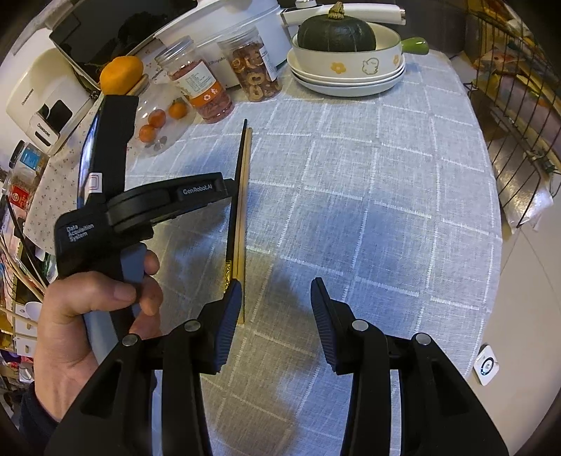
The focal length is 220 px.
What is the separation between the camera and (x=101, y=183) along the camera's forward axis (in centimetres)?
9.0

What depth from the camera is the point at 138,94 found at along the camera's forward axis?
242 millimetres

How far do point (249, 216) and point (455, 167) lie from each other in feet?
0.77

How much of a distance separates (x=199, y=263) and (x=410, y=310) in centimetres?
21.3

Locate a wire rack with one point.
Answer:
[518,105]

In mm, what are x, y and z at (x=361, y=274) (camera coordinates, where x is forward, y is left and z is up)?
(171, -72, -35)

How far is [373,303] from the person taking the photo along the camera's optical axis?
15.9 centimetres

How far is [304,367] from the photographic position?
157 mm

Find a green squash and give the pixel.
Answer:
[336, 33]

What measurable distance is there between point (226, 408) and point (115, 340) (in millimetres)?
135

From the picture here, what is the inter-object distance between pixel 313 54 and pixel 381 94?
0.354 feet

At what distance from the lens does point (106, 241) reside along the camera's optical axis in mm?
87

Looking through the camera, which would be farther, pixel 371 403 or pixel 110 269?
pixel 110 269

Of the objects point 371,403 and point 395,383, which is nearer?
point 371,403

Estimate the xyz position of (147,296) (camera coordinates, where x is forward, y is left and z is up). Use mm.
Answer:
(124, 88, -44)

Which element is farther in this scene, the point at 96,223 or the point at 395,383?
the point at 395,383

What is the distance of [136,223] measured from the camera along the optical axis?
0.315 feet

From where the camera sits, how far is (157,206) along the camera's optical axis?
10.4cm

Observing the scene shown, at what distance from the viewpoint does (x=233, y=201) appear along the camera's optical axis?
234mm
